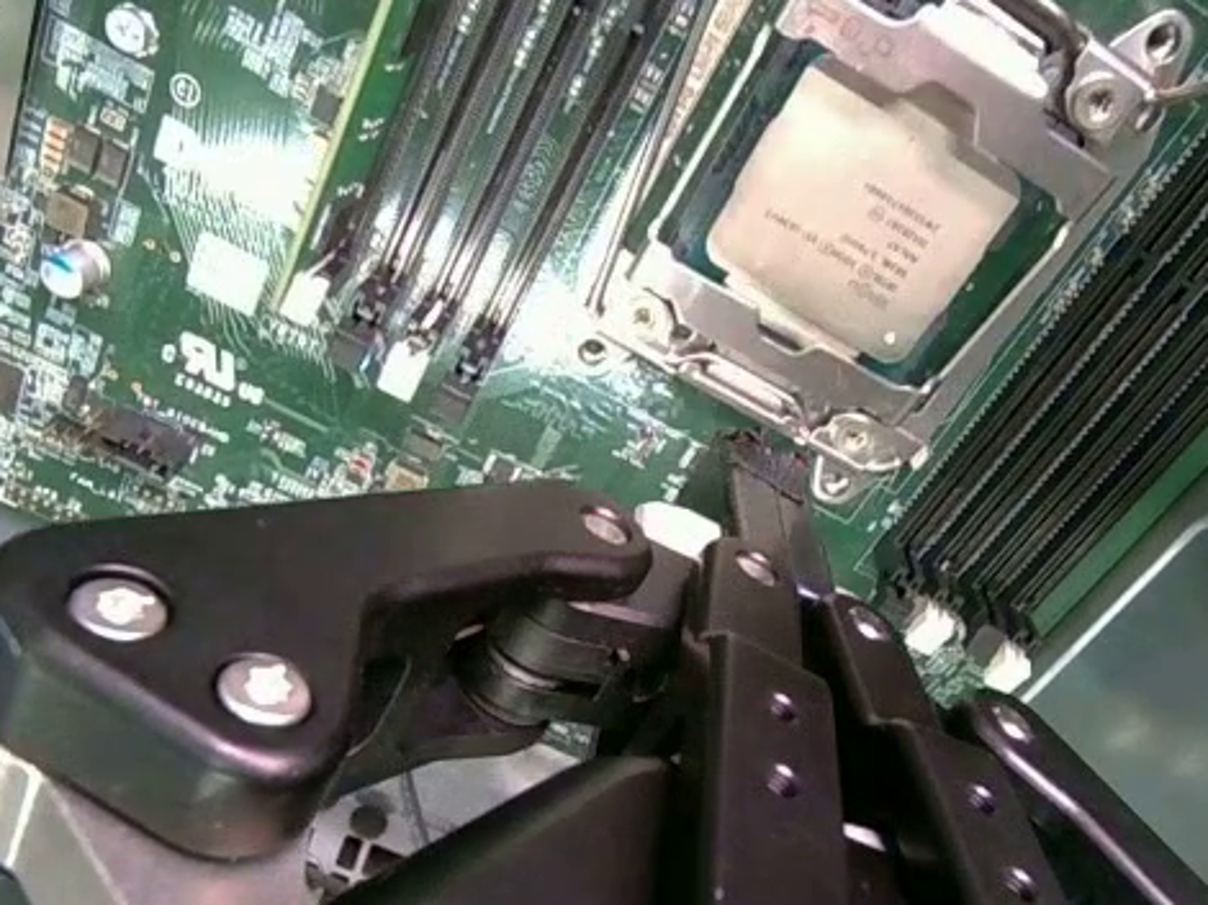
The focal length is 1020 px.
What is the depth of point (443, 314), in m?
0.187
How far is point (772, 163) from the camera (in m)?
0.169
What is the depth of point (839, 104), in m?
0.164
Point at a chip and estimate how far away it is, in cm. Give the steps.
Pixel: (864, 212)
Edges: (785, 330), (937, 97)
Size in pixels = sqrt((937 - 785)**2 + (330 - 97)**2) = 278 px
True size ~ 4.5 cm
Depth = focal length * true size / size in pixels = 1020 * 4.5 / 278 = 16.5 cm
